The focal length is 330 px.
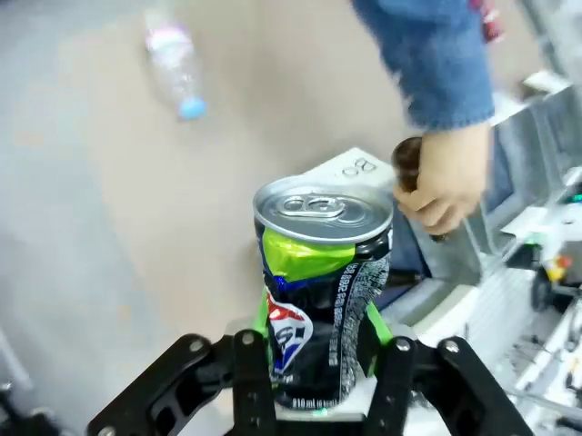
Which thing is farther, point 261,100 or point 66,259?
point 261,100

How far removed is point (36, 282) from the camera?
34.5 centimetres

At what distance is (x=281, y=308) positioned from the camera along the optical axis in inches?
4.45

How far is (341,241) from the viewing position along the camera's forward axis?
103mm

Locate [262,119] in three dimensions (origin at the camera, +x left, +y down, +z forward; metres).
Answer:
(0.040, -0.145, 0.447)

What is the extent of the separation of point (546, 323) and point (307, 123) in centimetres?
112.1

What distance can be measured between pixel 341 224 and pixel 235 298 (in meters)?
0.357

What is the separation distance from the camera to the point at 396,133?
1.718 ft

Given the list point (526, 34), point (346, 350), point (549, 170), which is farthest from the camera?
point (526, 34)

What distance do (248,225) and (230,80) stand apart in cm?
20.7

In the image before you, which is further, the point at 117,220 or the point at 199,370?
the point at 117,220

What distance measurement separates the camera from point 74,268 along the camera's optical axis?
365 millimetres

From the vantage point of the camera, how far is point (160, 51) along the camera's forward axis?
13.89 inches

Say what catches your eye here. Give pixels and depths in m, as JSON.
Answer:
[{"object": "table", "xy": [100, 226], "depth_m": 0.377}]

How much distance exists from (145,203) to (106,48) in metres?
0.234

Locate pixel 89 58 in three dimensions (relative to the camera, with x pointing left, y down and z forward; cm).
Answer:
(28.2, -23.1, 36.0)

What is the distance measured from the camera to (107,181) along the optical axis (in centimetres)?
38.0

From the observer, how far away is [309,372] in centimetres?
12.0
